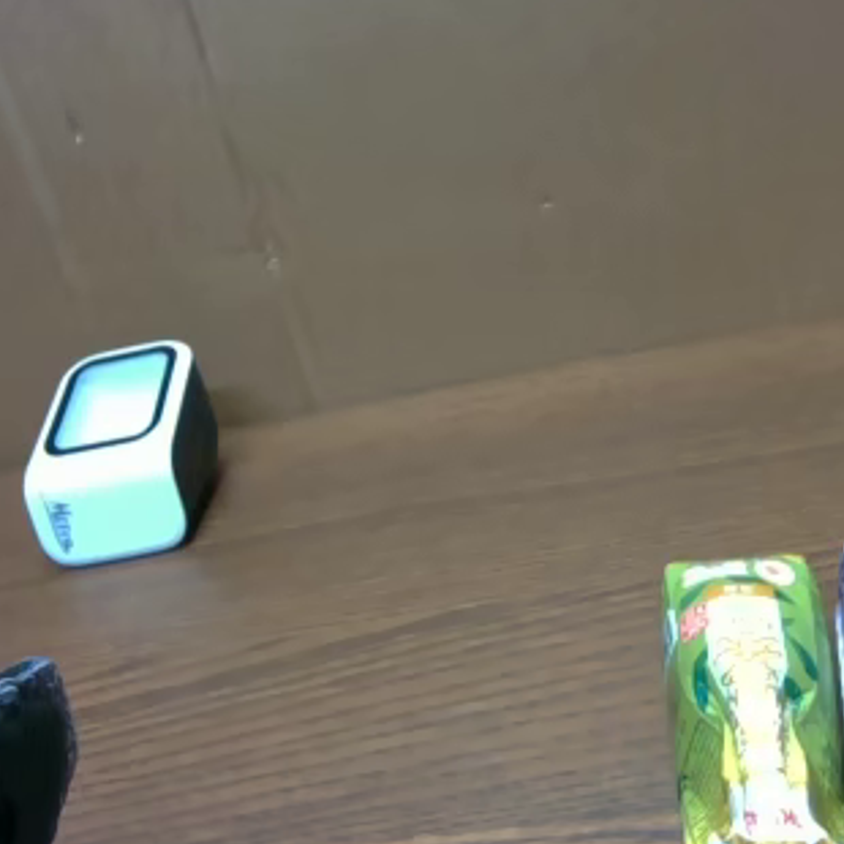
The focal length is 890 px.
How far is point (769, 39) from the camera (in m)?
0.554
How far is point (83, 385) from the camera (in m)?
0.559
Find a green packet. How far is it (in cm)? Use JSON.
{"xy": [752, 687], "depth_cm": 27.4}
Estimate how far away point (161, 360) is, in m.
0.558
